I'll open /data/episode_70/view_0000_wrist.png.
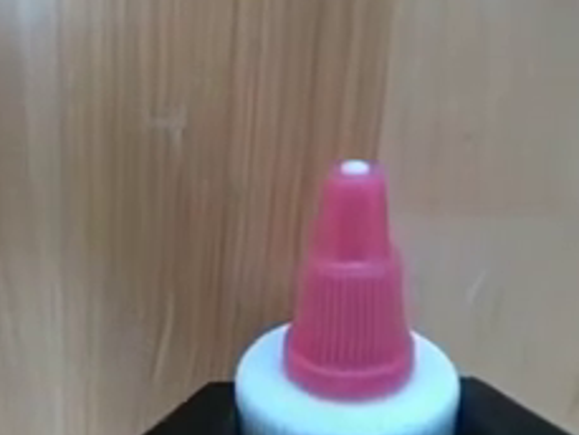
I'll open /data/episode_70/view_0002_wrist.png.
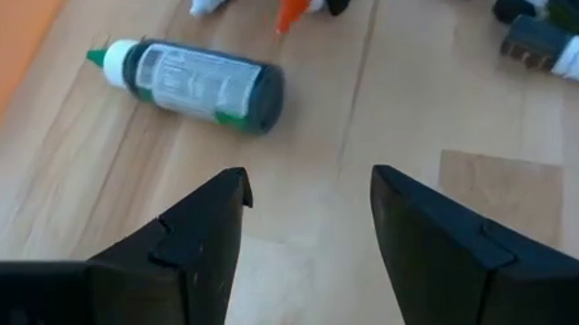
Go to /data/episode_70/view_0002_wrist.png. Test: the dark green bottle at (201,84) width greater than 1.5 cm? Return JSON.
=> {"estimate": true}
